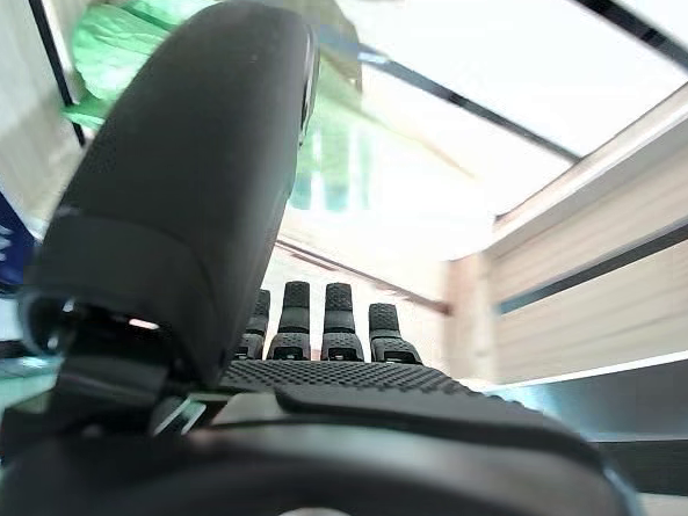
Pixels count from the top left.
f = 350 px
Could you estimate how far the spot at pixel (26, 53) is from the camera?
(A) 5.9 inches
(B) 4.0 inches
A
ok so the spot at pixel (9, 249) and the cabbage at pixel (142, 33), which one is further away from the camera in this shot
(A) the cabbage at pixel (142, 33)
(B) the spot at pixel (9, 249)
B
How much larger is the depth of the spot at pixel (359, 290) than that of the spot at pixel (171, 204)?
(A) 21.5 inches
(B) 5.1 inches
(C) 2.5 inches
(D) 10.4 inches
D
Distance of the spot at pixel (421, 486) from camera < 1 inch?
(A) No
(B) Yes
A
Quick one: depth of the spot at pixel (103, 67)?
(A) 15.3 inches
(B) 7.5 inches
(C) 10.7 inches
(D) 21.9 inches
B
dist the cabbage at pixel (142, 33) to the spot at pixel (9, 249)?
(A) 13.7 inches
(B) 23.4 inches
B
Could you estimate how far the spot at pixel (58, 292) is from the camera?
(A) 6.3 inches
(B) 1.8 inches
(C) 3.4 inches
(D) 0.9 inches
B
